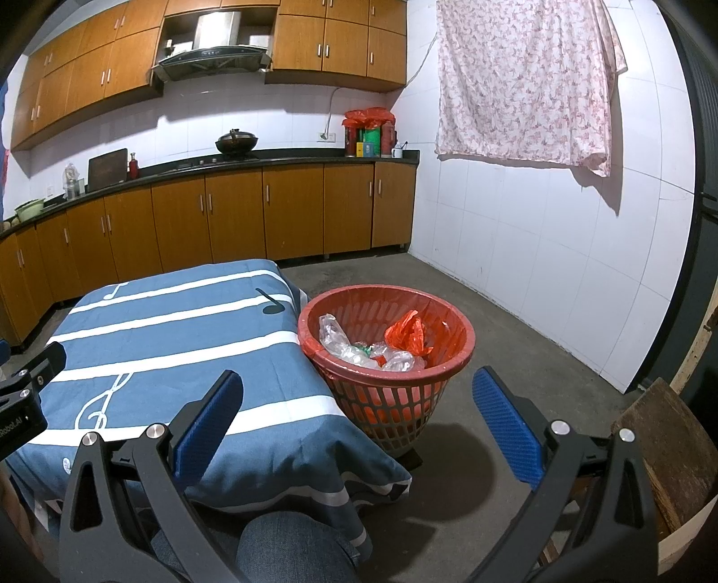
Question: Give the depth of the crumpled orange-red bag at <406, 334> relative to the camera. Measure in mm.
Answer: 476mm.

Question: I need the actual distance from the red plastic basket at <386, 359> to the crumpled orange-red bag at <406, 334>, not the on-screen one. Measure in mm.
Answer: 56mm.

Question: Based on this photo, what's the distance between the point at <447, 155> and the floral cloth at <525, 81> in mm?
Answer: 802mm.

Question: Estimate the camera's range to the floral cloth at <525, 81>. Measure in mm.
Answer: 918mm.

Question: Work out how far the red plastic basket at <386, 359> is from the camera's viewpoint. Measure in mm.
Answer: 470mm.

